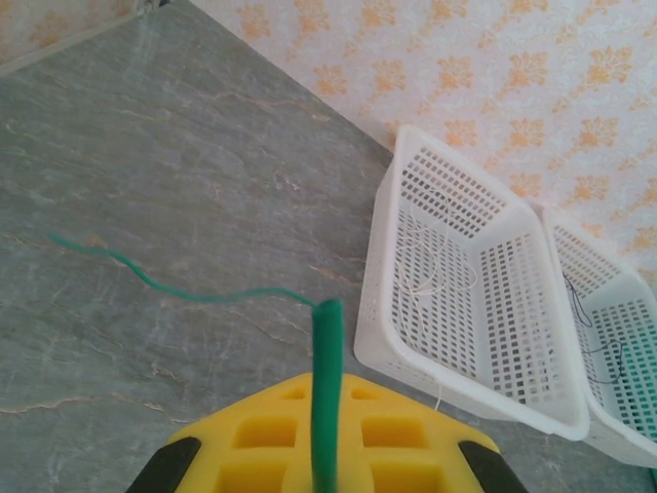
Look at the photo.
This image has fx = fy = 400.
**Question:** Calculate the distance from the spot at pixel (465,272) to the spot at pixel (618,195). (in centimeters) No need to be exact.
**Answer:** It's about 28 cm.

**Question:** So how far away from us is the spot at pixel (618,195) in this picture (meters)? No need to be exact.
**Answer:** The camera is 0.63 m from the spot at pixel (618,195).

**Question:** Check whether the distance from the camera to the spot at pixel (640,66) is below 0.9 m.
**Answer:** Yes.

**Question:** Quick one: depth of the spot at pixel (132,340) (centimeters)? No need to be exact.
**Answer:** I'd estimate 32 cm.

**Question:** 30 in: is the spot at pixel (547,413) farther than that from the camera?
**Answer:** No.

